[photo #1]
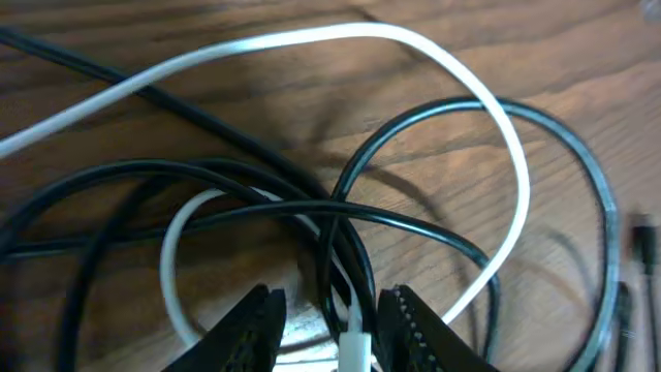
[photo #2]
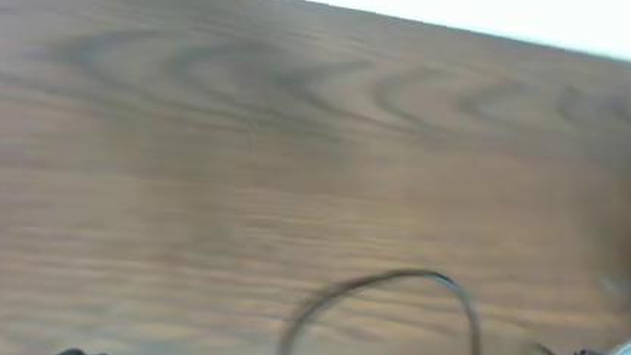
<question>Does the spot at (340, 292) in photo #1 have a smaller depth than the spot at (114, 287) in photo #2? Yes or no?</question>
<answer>yes</answer>
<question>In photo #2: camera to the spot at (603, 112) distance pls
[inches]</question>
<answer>23.3</answer>
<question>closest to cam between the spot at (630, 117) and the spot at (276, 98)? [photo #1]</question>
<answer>spot at (276, 98)</answer>
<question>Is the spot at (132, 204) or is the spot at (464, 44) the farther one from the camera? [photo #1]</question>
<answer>spot at (464, 44)</answer>
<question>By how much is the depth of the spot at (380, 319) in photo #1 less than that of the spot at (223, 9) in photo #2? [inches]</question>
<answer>16.2</answer>
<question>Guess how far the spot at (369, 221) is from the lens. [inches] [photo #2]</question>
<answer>17.9</answer>
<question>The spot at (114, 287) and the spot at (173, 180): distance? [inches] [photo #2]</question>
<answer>4.0</answer>
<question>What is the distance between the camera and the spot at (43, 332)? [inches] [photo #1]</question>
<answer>3.5</answer>
